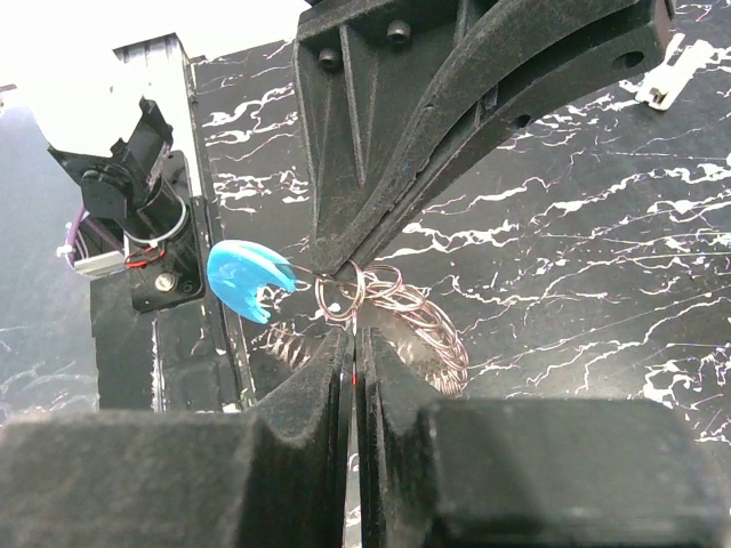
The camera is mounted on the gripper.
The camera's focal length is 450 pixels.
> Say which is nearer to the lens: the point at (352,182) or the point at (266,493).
the point at (266,493)
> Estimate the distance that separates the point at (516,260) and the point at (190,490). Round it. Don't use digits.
forty-three centimetres
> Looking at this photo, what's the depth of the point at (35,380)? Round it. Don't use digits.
forty-one centimetres
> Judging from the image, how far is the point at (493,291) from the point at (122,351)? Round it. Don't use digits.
thirty-five centimetres
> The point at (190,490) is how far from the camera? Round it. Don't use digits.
three centimetres
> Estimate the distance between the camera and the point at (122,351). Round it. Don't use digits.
forty-one centimetres
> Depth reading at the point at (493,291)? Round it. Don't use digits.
forty-one centimetres
